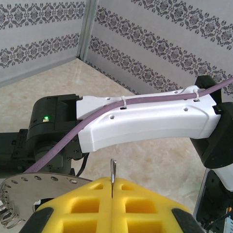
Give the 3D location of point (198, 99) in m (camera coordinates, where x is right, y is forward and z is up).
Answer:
(0.108, 0.255, 0.022)

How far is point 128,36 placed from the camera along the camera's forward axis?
819 mm

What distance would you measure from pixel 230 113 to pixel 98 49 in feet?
2.59

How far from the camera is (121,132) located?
0.24 metres

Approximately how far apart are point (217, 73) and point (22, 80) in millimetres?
716

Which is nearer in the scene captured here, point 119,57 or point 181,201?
point 181,201

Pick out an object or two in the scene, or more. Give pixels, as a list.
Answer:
- flat grey ring [32, 186]

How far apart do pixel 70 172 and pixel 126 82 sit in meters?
0.68

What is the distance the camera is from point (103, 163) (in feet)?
1.78

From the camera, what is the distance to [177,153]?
0.66 m

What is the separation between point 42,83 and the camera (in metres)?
0.71

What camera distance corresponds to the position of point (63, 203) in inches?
2.64

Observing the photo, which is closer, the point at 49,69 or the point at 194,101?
the point at 194,101

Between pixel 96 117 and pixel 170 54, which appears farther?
pixel 170 54

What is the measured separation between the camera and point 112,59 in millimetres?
910

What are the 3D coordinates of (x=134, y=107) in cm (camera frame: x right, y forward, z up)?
(2.2, 24.0, 1.1)

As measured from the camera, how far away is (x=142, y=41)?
2.619 feet

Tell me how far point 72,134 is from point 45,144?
0.04m
